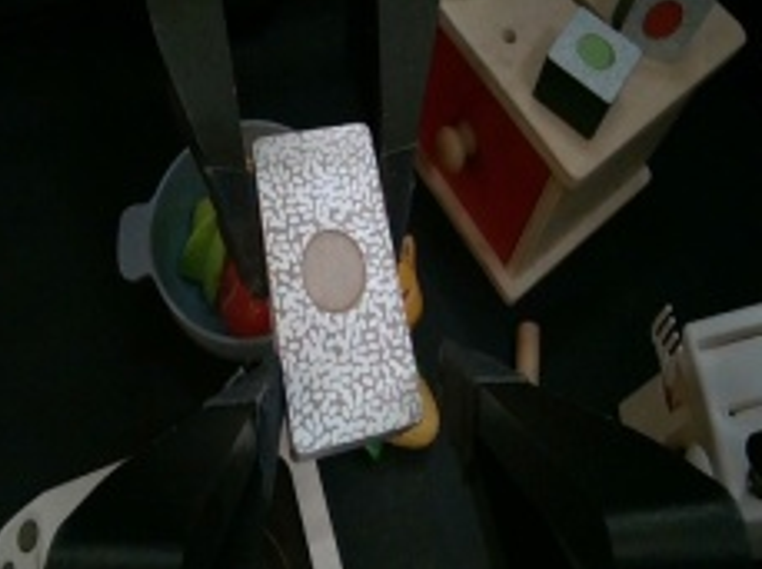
(1) Which horizontal direction does the grey pot at pixel (197, 237) take toward the box at pixel (337, 274) in this image, right or left?
Solution: right
(2) camera-relative depth of the box at pixel (337, 274) versus the grey pot at pixel (197, 237): farther or closer?
Solution: closer
(3) In the robot's view, is the box at pixel (337, 274) narrower than 8 cm? True or false?
Solution: true
